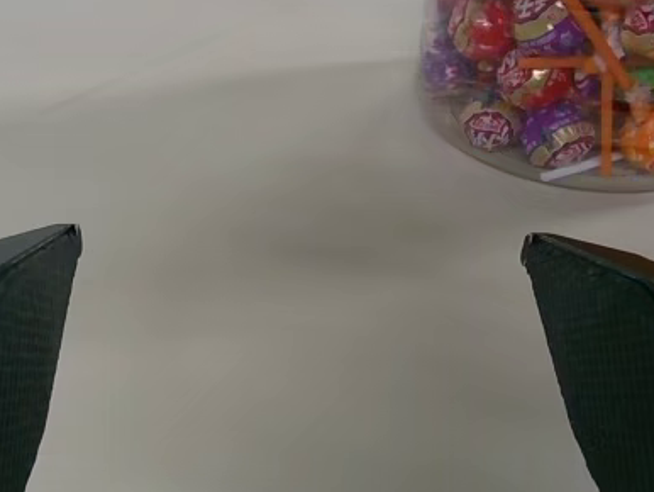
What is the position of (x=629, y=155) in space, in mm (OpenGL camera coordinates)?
(97, 30, -225)

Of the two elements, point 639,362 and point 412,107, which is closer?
point 639,362

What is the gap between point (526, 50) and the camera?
8.28 inches

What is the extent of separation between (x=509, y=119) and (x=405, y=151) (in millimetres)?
43

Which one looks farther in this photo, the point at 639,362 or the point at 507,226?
the point at 507,226

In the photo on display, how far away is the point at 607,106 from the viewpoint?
0.707ft

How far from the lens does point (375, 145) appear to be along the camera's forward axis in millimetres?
259

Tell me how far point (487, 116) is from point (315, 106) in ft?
0.252

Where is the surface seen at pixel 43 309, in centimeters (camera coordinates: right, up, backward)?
(-3.6, -0.8, -8.3)

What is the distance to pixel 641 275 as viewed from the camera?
0.080 meters

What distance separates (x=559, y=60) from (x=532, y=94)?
0.045 feet

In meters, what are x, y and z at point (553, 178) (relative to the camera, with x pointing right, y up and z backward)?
(0.076, 0.023, -0.235)

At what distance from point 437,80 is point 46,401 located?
18.9 centimetres

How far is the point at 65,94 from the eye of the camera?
29.0 cm

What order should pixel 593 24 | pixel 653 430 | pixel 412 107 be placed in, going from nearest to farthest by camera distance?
pixel 653 430 < pixel 593 24 < pixel 412 107

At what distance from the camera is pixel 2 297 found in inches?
2.70

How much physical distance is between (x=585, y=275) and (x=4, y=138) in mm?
245

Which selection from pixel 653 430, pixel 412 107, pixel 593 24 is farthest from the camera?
pixel 412 107

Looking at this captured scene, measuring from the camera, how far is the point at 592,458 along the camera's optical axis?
8.8 cm

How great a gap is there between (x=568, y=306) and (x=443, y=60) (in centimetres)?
15.5

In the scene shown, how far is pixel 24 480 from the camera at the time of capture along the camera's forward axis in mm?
77

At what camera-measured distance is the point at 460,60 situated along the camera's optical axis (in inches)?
8.90
